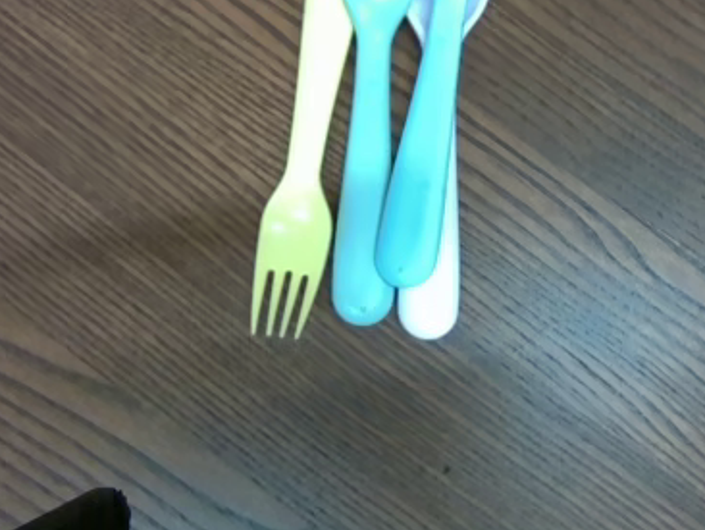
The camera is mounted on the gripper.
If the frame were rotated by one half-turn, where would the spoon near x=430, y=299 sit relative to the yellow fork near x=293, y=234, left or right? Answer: left
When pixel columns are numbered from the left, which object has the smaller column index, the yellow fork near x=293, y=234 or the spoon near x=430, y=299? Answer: the yellow fork
